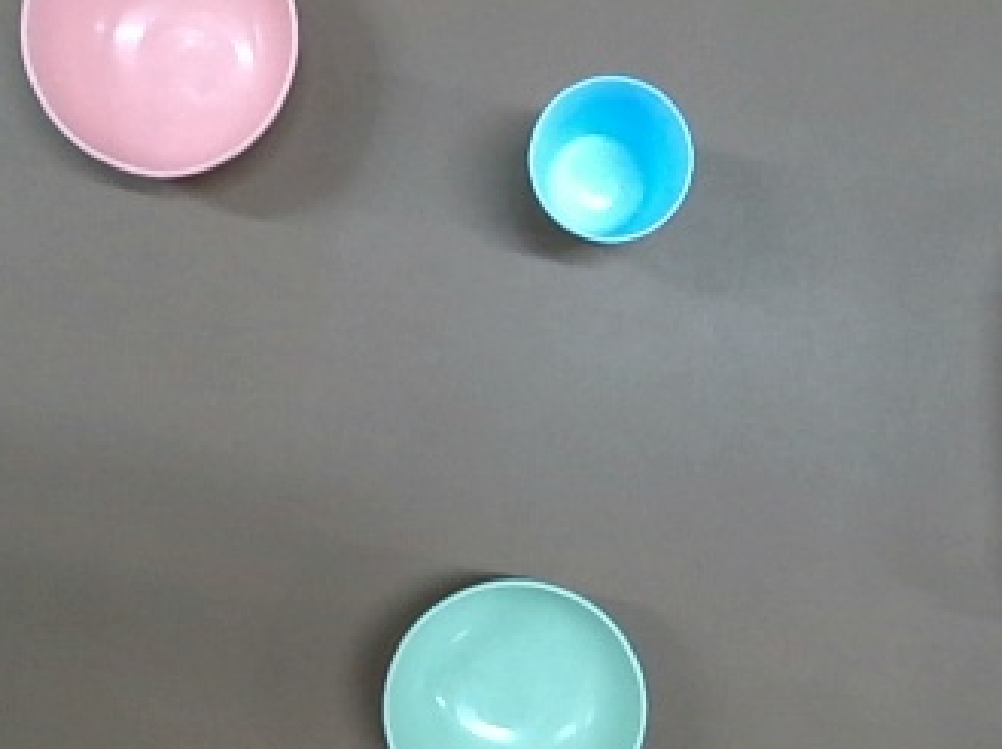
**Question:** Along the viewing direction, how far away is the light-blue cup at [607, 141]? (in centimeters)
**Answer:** Close to 61.3 cm.

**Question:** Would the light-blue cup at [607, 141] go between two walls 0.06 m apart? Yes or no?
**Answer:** No

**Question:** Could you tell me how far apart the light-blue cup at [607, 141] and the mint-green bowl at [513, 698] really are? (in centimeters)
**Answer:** approx 30.3 cm

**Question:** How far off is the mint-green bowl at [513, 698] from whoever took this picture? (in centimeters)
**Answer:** Somewhere near 65.0 cm.

